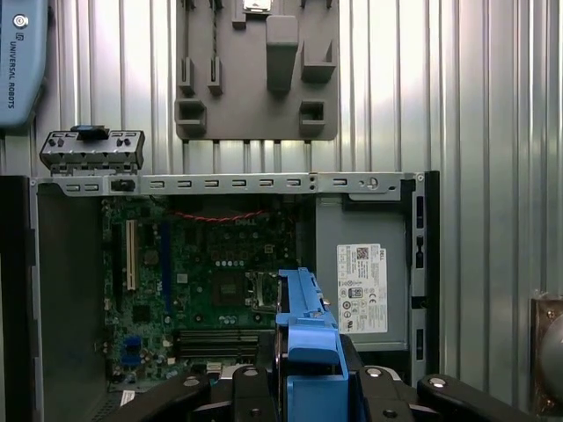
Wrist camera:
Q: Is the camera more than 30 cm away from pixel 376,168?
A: Yes
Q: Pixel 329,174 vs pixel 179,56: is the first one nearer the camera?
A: Yes
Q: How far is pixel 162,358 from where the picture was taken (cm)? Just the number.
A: 43.6
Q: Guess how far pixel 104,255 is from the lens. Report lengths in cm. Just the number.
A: 43.4
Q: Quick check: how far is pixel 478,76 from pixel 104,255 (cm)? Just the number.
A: 53.5
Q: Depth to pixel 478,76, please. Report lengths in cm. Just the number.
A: 45.4
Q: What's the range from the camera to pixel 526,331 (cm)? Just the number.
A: 46.1
